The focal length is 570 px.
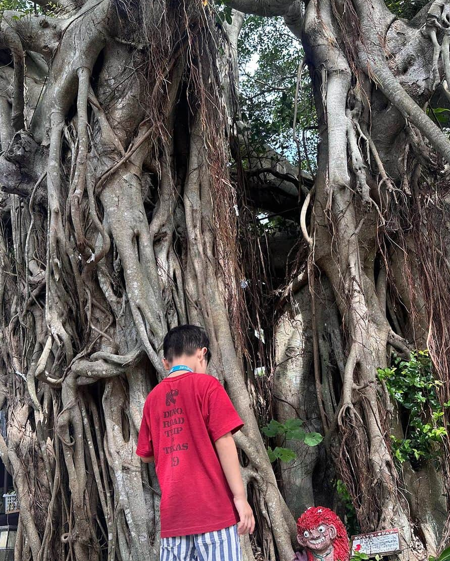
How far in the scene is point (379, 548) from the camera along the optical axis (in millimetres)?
2479

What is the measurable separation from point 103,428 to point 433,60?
2.85m

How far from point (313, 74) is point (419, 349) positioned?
75.9 inches

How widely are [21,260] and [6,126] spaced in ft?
3.38

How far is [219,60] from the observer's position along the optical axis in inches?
140

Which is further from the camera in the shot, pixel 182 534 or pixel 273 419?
pixel 273 419

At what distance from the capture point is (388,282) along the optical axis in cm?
339

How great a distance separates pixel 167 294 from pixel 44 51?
188 cm

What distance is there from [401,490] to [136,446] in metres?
1.32

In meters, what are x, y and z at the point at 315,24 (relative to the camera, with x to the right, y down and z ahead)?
(0.57, -1.60, 3.56)

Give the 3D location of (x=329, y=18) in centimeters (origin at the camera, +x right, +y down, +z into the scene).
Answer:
(66, -166, 360)

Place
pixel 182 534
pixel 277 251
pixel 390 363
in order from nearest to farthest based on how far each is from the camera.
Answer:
pixel 182 534 → pixel 390 363 → pixel 277 251

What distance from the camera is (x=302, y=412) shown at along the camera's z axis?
3374mm

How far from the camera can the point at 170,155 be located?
3.47m

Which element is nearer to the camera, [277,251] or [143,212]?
[143,212]

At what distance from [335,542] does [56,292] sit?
1.93m

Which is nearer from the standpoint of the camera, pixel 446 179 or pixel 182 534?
pixel 182 534

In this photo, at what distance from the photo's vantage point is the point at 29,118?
414 centimetres

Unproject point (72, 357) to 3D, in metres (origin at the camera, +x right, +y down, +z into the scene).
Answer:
(-0.82, 0.42, 3.08)

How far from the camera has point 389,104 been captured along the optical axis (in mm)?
3457

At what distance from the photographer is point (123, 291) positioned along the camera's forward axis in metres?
3.08

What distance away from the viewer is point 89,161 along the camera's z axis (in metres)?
3.27

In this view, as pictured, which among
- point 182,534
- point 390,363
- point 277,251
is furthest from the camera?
point 277,251
